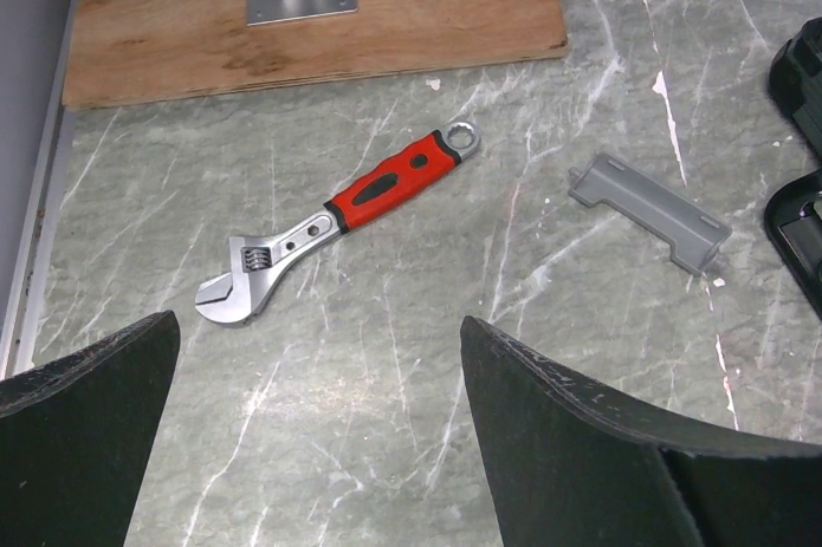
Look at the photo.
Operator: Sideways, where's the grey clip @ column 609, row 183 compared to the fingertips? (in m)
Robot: right: 0.205 m
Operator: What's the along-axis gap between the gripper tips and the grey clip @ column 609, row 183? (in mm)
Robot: 206 mm
